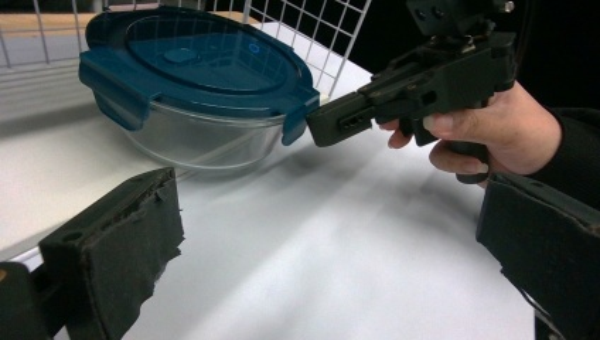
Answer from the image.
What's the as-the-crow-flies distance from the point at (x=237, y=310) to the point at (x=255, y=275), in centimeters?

2.5 centimeters

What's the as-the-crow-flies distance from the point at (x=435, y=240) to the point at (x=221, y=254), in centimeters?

18.3 centimeters

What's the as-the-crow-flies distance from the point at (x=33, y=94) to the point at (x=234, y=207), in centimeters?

16.8 centimeters

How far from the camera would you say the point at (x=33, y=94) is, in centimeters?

The depth is 22.2 centimeters.

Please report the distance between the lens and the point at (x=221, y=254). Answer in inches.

7.6 inches.

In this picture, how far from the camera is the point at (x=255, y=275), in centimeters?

I'd say 19.0 centimeters.

